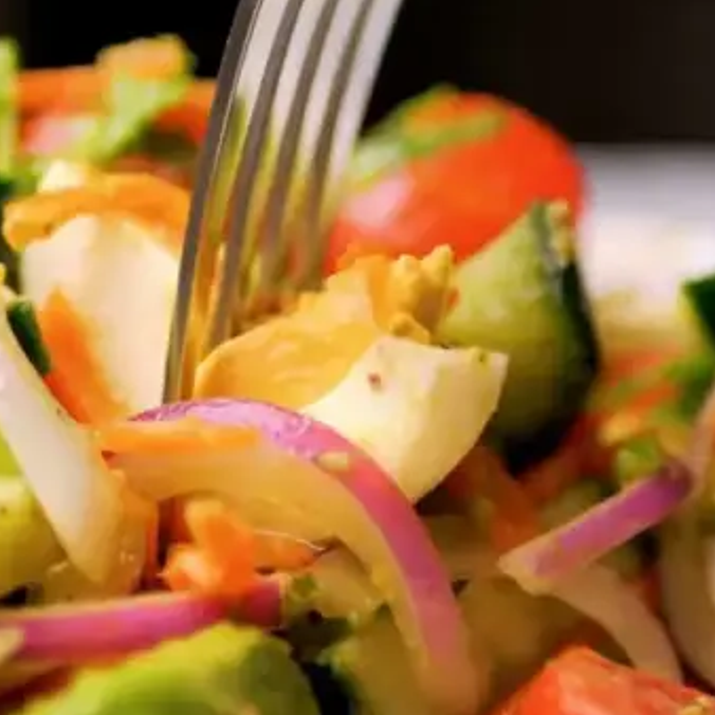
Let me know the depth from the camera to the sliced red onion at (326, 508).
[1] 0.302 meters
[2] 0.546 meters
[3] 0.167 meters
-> 1
